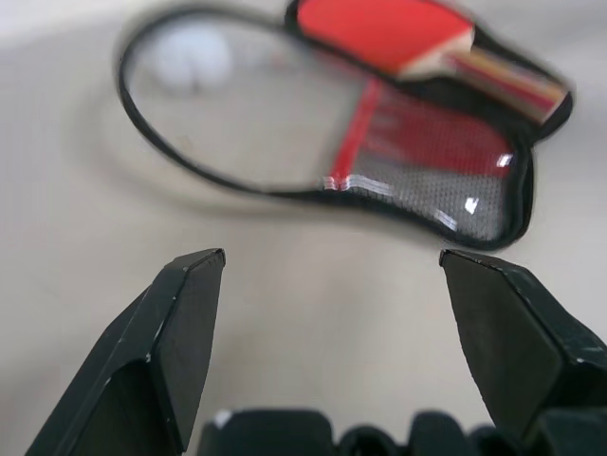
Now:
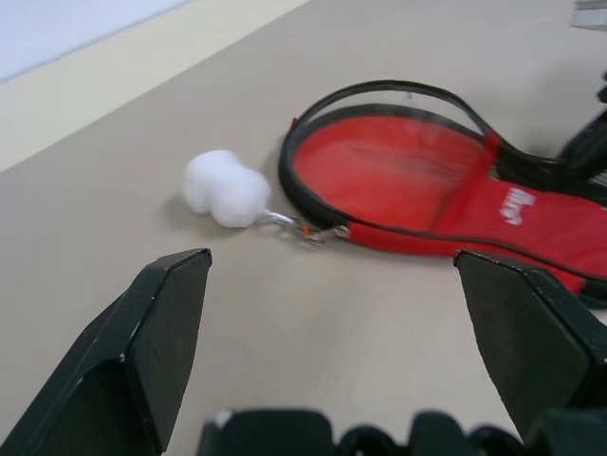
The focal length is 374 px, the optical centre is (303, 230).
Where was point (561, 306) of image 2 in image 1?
on the gripper
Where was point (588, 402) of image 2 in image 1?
on the gripper
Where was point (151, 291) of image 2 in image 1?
on the gripper
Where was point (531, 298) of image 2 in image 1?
on the gripper
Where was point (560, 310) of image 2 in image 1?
on the gripper
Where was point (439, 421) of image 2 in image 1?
on the gripper
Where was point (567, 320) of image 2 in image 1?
on the gripper
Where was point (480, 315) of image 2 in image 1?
on the gripper
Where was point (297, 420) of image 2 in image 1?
on the gripper
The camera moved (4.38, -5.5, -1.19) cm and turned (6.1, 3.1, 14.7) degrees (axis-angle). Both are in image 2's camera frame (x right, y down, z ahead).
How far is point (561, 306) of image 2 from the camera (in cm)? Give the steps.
Same point in image 1: it moves with the camera, so can't triangulate
Estimated depth ≈ 6.7 cm
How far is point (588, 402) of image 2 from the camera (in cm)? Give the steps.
Same point in image 1: it moves with the camera, so can't triangulate
Estimated depth ≈ 5.9 cm
